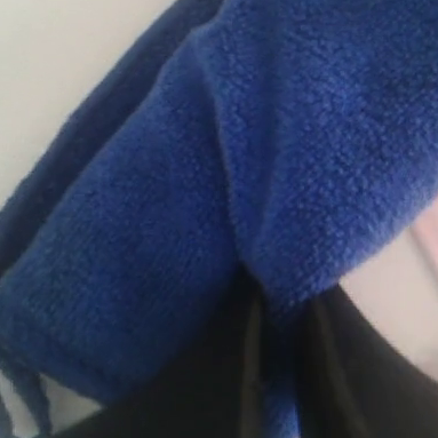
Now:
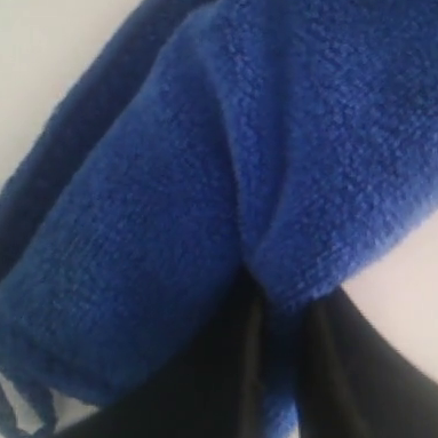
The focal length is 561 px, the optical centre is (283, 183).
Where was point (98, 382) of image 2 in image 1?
moved
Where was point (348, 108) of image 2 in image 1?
moved
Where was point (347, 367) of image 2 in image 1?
on the gripper
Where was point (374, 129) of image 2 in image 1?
moved
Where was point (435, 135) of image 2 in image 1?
moved
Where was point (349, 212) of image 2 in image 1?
moved
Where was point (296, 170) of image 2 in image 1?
moved
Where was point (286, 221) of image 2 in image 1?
moved
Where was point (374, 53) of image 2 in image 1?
moved
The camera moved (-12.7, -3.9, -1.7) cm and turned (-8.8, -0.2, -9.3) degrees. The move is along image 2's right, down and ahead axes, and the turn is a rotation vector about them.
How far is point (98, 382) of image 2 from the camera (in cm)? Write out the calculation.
Match in image 1: it moved, so can't triangulate
Depth ≈ 11.8 cm
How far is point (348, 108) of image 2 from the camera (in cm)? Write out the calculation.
Match in image 1: it moved, so can't triangulate
Depth ≈ 10.5 cm
